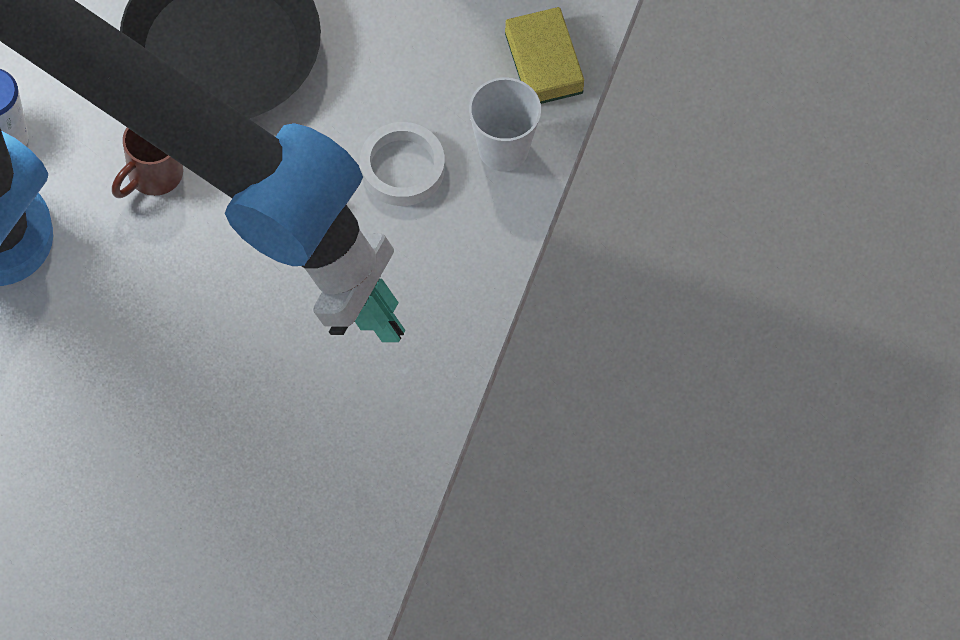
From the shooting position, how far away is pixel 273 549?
4.044 metres

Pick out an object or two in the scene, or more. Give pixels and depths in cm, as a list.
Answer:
- mug [146, 168]: 417.1 cm

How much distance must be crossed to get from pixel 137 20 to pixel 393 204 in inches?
15.29

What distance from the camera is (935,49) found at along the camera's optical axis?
207.95 inches

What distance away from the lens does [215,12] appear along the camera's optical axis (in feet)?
14.223

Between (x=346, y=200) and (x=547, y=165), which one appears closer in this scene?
(x=346, y=200)

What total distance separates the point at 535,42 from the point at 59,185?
1.938 ft

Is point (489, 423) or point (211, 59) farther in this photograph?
point (489, 423)

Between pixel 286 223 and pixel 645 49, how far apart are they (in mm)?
1753

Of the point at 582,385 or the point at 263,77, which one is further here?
the point at 582,385

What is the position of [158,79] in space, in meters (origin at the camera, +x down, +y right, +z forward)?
(-0.242, -0.324, 3.614)

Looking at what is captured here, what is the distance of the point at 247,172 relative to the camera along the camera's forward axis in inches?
142.69

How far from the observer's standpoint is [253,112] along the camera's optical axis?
427.7cm

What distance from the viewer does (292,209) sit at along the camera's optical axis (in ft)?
11.848

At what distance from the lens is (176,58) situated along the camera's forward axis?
430.7cm

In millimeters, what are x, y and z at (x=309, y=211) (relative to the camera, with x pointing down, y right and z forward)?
(-109, -172, 3620)

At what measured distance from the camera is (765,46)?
5281mm

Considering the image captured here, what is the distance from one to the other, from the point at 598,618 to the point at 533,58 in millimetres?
953
